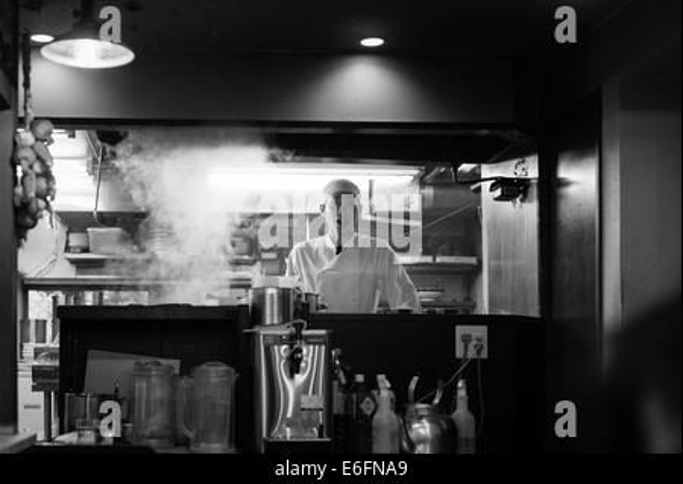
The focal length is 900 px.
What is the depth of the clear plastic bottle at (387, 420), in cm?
219.9
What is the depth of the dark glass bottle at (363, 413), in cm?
223.4
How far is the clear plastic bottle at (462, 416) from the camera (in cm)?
239.6
